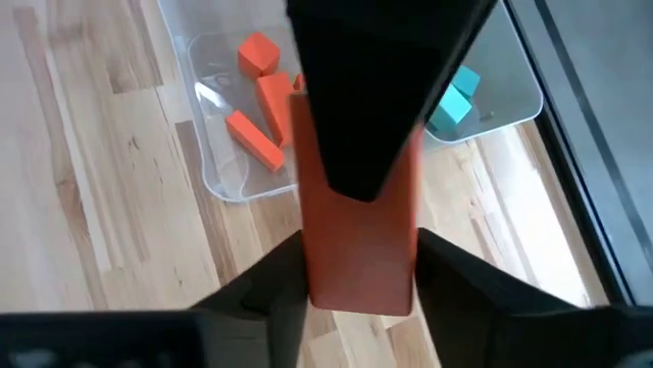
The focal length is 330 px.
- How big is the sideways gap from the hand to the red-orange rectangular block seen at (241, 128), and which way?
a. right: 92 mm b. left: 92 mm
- b. left: 92 mm
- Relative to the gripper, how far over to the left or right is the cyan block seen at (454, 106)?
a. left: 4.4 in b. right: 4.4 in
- b. right: 4.4 in
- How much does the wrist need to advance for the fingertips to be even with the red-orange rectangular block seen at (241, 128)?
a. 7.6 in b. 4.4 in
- a. 7.6 in
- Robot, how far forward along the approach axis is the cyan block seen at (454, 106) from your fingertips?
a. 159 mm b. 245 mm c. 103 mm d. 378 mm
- b. 245 mm
